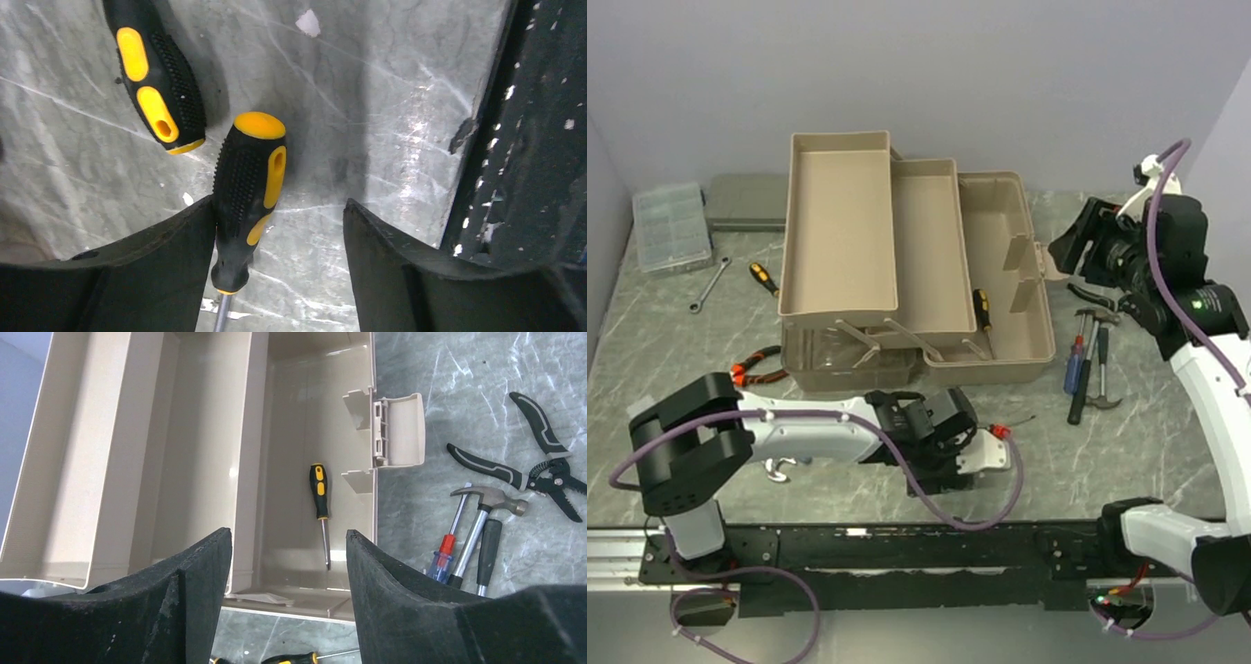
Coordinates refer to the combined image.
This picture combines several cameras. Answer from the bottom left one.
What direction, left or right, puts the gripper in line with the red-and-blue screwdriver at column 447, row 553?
right

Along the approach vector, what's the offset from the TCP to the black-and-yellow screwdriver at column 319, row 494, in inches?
around 8.1in

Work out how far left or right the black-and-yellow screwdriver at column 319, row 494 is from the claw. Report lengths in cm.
right 3.5cm

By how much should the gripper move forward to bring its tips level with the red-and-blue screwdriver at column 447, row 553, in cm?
around 10.3cm

